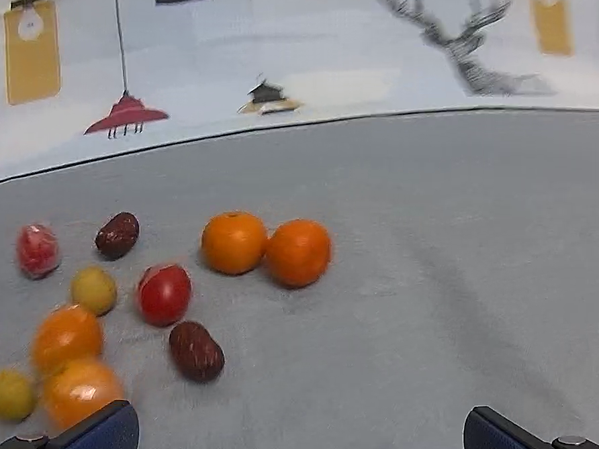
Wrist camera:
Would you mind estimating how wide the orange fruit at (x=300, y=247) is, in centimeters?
3.6
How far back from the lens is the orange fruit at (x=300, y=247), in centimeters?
26.5
